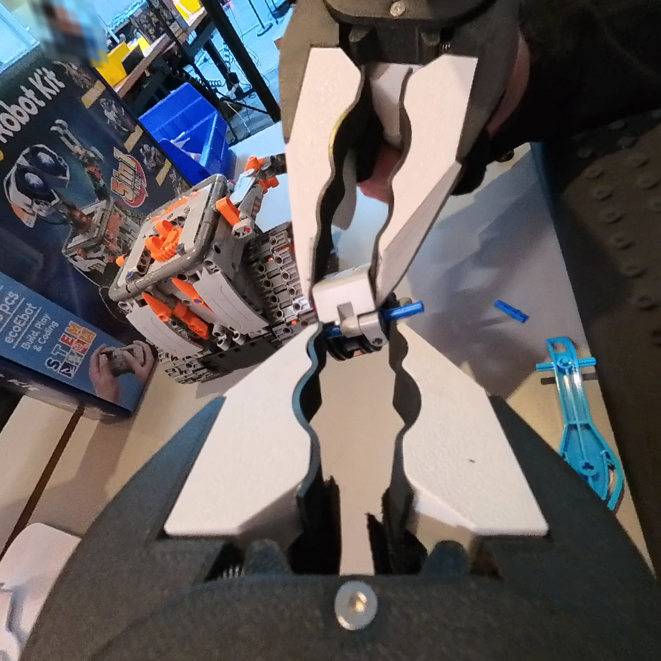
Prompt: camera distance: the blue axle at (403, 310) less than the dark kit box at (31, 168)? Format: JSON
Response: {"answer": true}

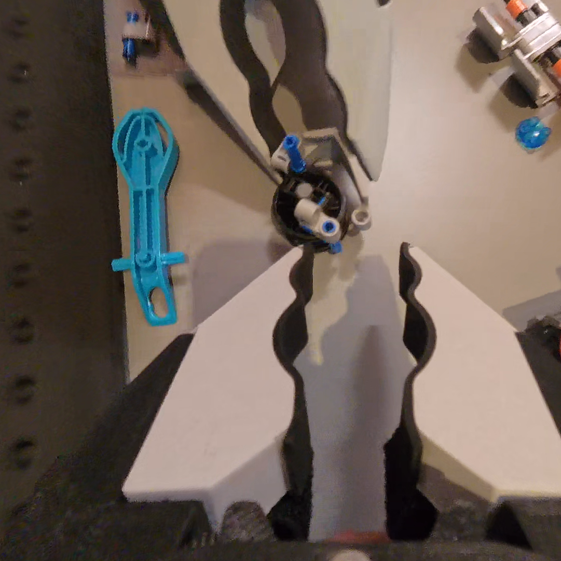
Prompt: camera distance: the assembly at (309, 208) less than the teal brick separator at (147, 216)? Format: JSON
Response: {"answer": true}

